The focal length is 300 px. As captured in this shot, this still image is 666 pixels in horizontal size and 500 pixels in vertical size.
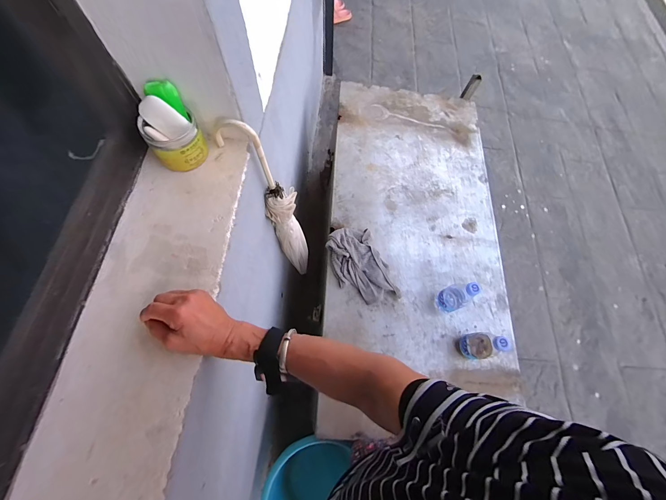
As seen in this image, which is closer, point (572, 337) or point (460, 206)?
point (460, 206)

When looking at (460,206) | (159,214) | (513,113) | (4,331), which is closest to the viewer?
(4,331)

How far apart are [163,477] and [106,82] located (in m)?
0.542

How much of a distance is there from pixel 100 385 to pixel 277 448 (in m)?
1.014

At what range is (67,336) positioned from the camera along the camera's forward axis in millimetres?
413

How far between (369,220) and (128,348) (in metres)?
0.719

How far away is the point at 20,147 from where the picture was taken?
1.113 feet

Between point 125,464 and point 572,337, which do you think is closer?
point 125,464

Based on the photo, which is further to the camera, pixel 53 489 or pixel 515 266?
pixel 515 266

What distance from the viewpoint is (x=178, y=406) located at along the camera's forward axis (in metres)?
0.396

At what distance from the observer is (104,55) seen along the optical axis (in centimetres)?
43.3

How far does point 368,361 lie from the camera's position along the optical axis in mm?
366

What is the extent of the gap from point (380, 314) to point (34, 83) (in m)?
0.806

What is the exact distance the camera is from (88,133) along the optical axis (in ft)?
1.394

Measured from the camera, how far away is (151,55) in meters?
0.438

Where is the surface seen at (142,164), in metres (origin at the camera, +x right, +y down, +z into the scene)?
(-0.330, -0.148, 0.524)

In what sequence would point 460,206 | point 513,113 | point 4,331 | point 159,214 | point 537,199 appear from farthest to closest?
point 513,113 → point 537,199 → point 460,206 → point 159,214 → point 4,331

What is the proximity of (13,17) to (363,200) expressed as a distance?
813mm

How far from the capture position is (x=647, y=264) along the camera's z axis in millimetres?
1992

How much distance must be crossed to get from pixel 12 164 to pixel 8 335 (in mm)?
191

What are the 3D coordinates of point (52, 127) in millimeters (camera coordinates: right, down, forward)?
(-347, -151, 373)

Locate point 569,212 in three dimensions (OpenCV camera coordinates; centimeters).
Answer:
(148.4, -23.5, 188.9)

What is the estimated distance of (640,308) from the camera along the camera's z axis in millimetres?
1867
